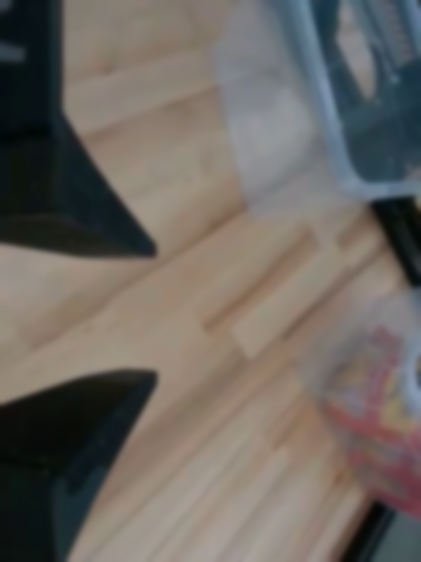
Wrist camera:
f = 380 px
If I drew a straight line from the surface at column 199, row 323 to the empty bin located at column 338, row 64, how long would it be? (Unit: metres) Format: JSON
{"estimate_m": 0.389}
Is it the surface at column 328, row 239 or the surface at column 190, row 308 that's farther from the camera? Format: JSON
{"estimate": "surface at column 328, row 239"}
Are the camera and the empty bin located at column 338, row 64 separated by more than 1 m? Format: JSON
{"estimate": false}
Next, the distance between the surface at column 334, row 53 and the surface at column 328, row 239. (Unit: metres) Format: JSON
{"estimate_m": 0.237}
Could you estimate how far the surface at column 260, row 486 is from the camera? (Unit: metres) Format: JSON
{"estimate_m": 0.389}
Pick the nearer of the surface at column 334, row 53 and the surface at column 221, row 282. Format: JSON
{"estimate": "surface at column 221, row 282"}
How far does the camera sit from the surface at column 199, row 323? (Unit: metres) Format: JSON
{"estimate_m": 0.380}
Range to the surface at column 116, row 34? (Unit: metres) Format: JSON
{"estimate_m": 0.378}
